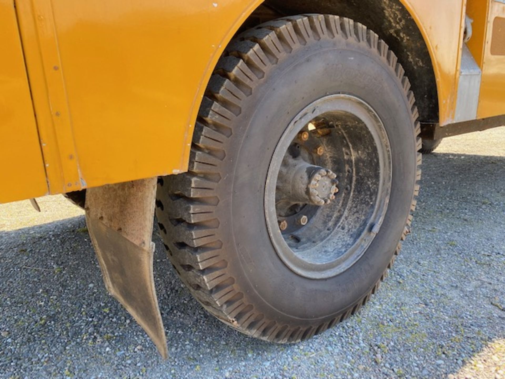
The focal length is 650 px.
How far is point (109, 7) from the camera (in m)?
1.53
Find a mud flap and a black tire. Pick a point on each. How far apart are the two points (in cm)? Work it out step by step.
Mud flap: at (127, 248), depth ≈ 191.0 cm
Black tire: at (242, 166), depth ≈ 186.3 cm
Gap in the image plane ≈ 41.7 cm
Depth gap = 191.0 − 186.3 = 4.7 cm
Total distance = √(gap in the image plane² + depth gap²) = √(41.7² + 4.7²) = 42.0 cm
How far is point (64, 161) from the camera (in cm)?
152.6
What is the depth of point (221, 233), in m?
1.86
